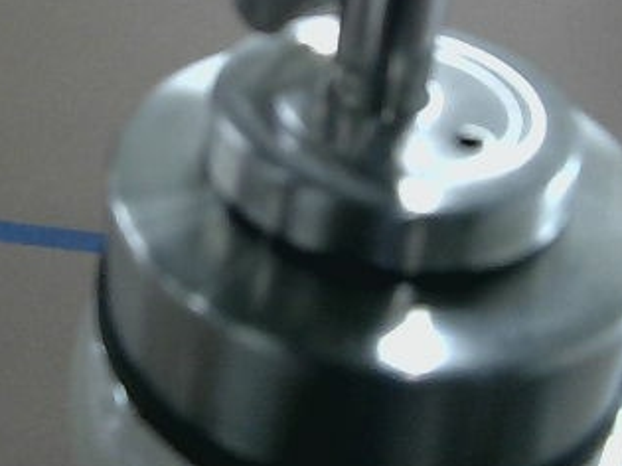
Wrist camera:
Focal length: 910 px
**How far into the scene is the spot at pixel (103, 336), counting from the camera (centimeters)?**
Roughly 8.5 centimeters from the viewpoint.

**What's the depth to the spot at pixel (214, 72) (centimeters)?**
Close to 8.9 centimeters.

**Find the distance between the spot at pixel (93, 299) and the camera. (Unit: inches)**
Approximately 11.6 inches.

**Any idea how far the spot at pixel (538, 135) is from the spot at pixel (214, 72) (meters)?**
That's roughly 0.032 meters.

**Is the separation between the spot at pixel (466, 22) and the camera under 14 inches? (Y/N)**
N

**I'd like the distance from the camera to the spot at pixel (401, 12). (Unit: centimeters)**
That's 7.4 centimeters.

